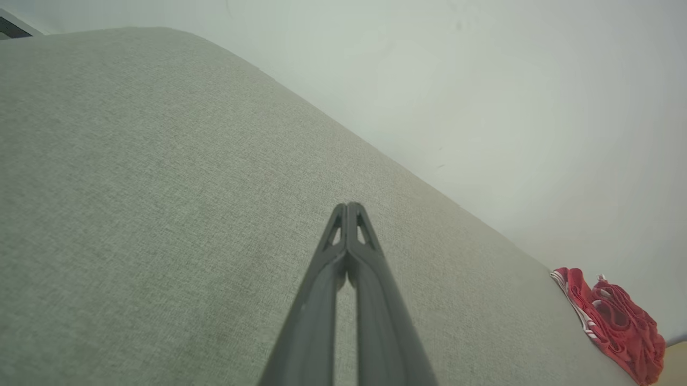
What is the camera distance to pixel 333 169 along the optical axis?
314 mm

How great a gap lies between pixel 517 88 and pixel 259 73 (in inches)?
20.60

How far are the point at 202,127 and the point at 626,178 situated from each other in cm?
92.2

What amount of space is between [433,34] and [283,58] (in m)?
0.314

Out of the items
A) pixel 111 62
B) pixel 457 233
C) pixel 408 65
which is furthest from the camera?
pixel 408 65

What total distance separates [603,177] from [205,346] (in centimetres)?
88.5

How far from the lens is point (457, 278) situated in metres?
0.305

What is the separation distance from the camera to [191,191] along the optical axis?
19.4 cm

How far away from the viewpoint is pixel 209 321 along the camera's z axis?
150 mm

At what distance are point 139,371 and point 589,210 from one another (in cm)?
94.6

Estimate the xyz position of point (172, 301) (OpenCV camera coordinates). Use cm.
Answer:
(-9.8, 5.5, 14.5)

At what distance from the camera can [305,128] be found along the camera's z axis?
349 mm

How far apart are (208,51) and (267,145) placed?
0.225 metres

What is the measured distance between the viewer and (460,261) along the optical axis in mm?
335

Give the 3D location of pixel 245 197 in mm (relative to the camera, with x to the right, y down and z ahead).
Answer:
(-82, -6, 217)

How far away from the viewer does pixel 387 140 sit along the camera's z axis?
634 mm

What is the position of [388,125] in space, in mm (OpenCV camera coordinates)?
(106, -187, 614)

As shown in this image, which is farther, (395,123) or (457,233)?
(395,123)

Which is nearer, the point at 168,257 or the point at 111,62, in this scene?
the point at 168,257

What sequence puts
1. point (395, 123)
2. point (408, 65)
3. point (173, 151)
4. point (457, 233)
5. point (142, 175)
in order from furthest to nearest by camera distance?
point (395, 123) > point (408, 65) > point (457, 233) > point (173, 151) > point (142, 175)

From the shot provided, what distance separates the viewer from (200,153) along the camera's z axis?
0.222 meters

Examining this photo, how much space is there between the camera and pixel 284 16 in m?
0.514

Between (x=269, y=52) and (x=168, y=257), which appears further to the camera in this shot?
(x=269, y=52)
